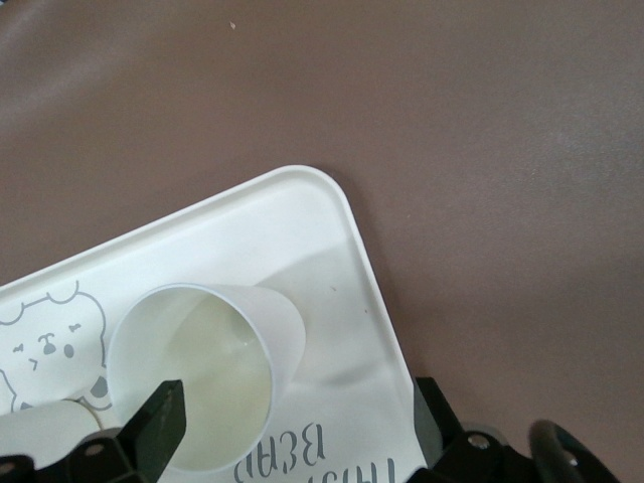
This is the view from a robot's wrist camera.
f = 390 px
How far off is point (262, 62) from whoever took this picture?
(A) 132 millimetres (B) 240 millimetres
Answer: (B) 240 millimetres
Along the viewing direction, how far away is point (310, 93)?
(A) 107 millimetres (B) 73 millimetres (C) 158 millimetres (D) 233 millimetres
Answer: (D) 233 millimetres
Work out how far point (364, 130) is from the camera's viewpoint.
(A) 226 millimetres (B) 104 millimetres
Answer: (A) 226 millimetres
